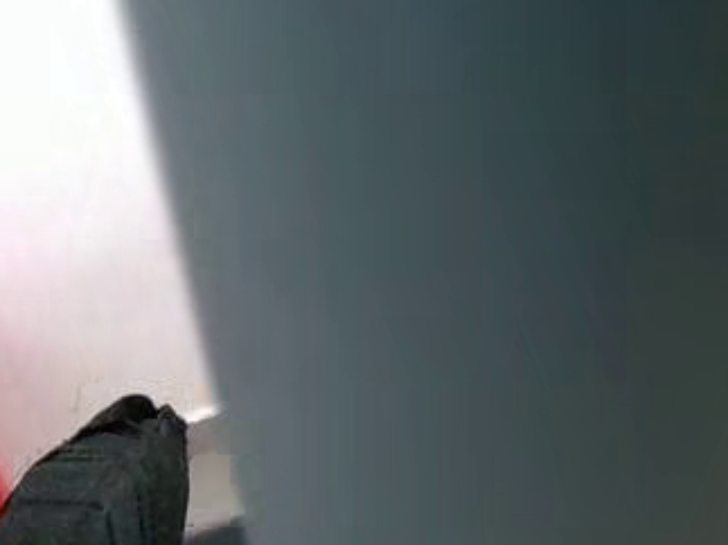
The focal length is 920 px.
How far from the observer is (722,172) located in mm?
33

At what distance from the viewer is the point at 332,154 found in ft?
0.130

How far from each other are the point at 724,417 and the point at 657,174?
0.036 feet

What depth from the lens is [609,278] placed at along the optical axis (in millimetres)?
36

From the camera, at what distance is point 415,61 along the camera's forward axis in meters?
0.035

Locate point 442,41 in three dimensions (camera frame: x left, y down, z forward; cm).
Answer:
(-0.3, -0.8, 3.4)

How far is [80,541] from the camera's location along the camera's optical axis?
7.1cm

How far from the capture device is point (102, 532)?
74 millimetres

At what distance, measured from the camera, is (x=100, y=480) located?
0.082m

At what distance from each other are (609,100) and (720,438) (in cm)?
1.5

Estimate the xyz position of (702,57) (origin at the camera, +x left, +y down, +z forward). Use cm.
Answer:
(-1.1, -0.7, 3.1)

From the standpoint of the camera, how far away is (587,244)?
3.6 centimetres

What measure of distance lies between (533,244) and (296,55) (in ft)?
0.041

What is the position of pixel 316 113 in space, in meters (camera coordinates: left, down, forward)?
(0.002, -0.007, 0.039)

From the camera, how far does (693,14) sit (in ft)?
0.101
